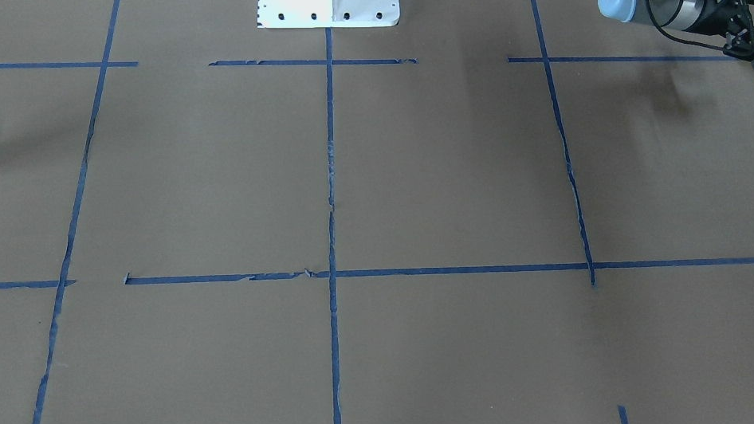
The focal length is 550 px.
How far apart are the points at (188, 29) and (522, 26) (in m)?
0.629
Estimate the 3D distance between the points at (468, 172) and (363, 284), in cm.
26.0
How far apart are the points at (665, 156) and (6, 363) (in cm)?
107.7
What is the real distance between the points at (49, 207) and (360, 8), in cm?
63.2
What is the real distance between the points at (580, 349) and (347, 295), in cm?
35.2
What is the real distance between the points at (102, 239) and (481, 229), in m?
0.590
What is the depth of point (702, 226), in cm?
89.3
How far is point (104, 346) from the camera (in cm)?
77.9
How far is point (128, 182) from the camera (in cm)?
88.1
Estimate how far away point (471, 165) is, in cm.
92.3
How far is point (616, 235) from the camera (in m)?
0.882
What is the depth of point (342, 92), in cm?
96.9
